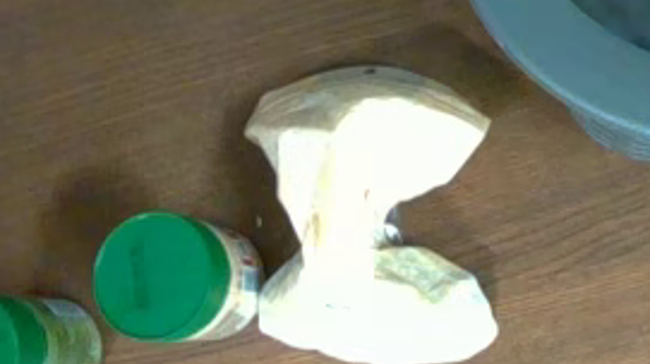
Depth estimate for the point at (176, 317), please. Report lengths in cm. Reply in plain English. In this image, the depth of the point at (176, 317) is roughly 40 centimetres.
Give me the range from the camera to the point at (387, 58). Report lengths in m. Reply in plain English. Along the camera's viewing axis, the point at (387, 58) is 0.49 metres out.
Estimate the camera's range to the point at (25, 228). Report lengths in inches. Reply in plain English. The range from the camera to the point at (25, 228) is 21 inches.
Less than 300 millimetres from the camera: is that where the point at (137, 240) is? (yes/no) No
